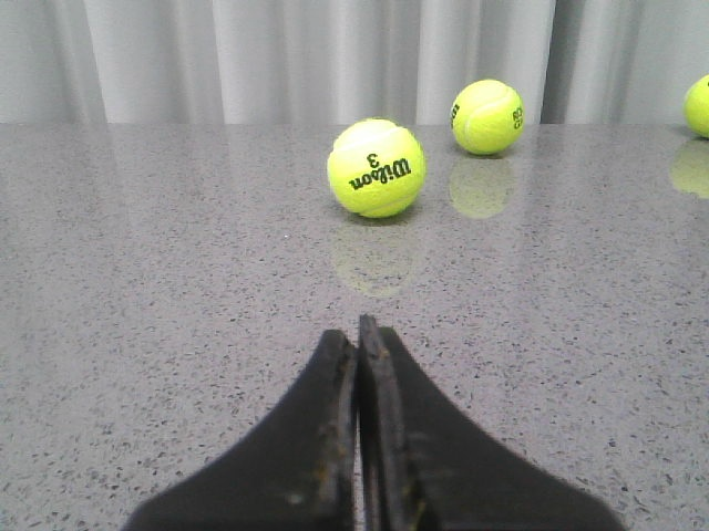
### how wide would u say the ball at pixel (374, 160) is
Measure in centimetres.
6.4

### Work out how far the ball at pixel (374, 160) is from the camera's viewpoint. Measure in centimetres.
34.9

